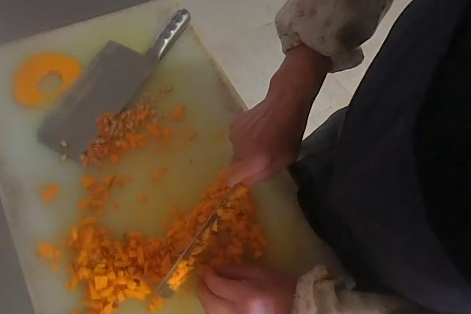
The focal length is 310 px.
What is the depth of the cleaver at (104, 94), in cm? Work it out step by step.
Edge pixels: (182, 8), (61, 155)
True span: about 29.5 cm
Span in pixels = sqrt((182 - 61)^2 + (155 - 8)^2) = 190 px
Distance from the camera = focal length * true span / span in pixels = 310 * 29.5 / 190 = 48.1 cm
